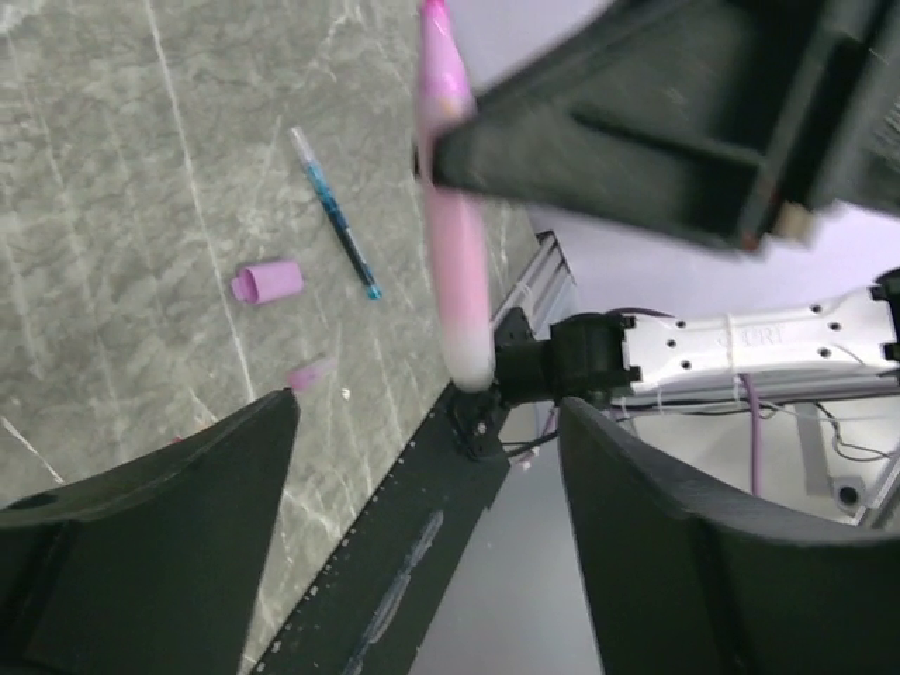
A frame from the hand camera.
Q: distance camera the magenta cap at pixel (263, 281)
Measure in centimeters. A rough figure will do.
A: about 34 cm
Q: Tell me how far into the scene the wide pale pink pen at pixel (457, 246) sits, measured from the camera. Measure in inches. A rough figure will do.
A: about 5 in
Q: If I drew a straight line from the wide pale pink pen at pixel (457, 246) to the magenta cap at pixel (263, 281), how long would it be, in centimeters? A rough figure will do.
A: about 24 cm
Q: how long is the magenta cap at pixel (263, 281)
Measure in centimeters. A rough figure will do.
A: about 4 cm
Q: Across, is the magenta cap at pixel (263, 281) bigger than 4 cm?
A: no
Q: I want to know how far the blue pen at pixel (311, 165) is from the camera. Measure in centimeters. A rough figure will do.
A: about 41 cm
